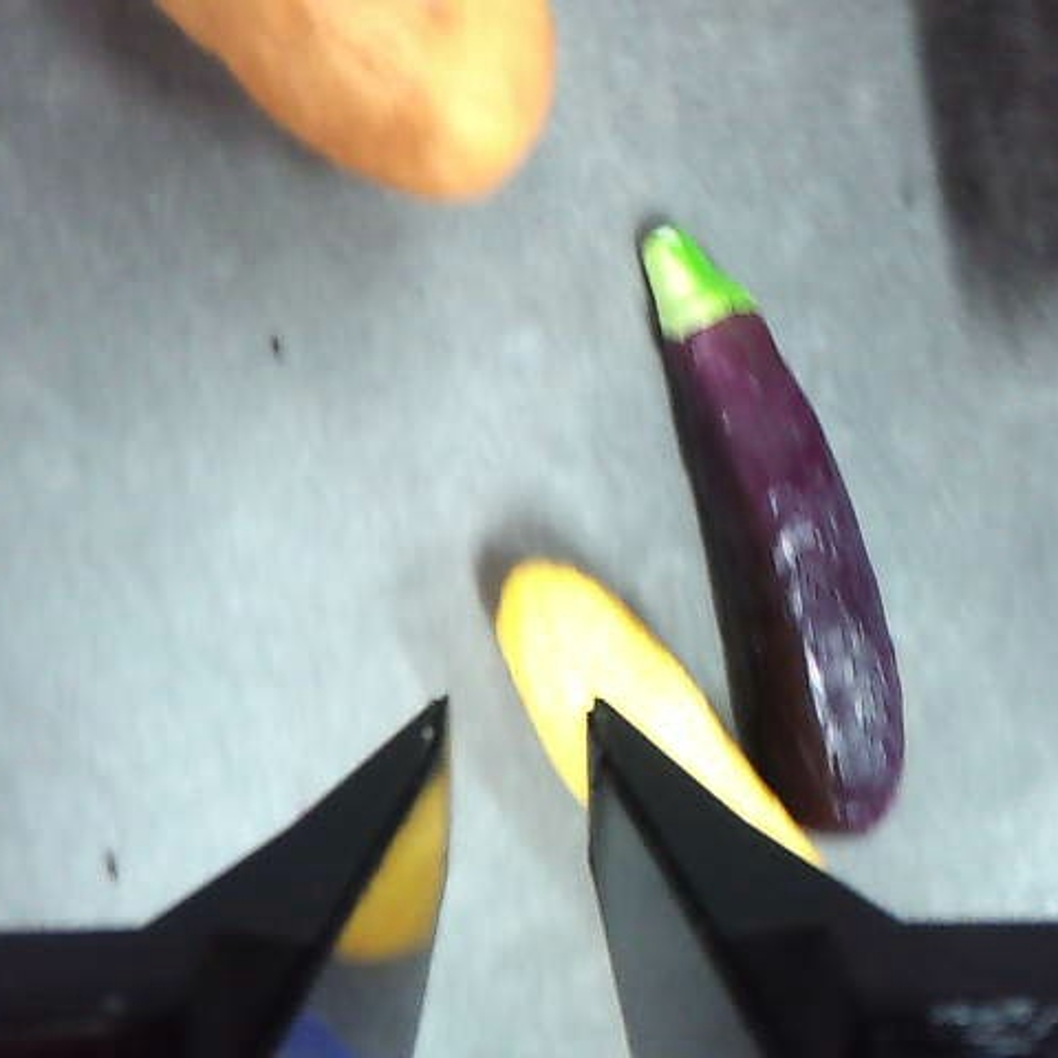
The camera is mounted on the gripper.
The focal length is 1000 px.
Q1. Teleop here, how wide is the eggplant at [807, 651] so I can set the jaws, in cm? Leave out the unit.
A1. 4.0

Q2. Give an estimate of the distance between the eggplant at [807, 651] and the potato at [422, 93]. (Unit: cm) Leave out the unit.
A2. 15.8

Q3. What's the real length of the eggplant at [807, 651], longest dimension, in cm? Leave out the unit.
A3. 14.7

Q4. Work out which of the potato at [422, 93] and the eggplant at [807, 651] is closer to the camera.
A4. potato

